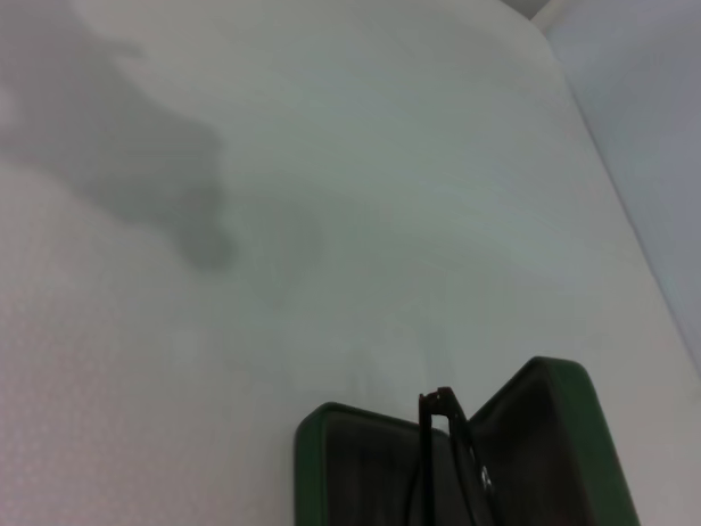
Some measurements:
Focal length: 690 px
> At what distance from the camera does pixel (81,244) appear, in inches? Round it. Reply in plain English.
Depth: 10 inches.
> Is pixel (404,147) more remote from the camera than pixel (194,240)?
Yep.
> Checking: how far is pixel (39,116) from my camera right now, in inches? Round it. Reply in plain English.
Close to 10 inches.
> Quick one: depth of pixel (211,109), in inches? Round it. Reply in plain English.
About 13 inches.
> Guess how far pixel (138,90) is from the lens. (in inches) Round it. Reply in plain English.
12 inches.
> Could you work out the distance between pixel (81,244) and pixel (211,109), in inches? Round it. Reply in plain English.
Roughly 4 inches.
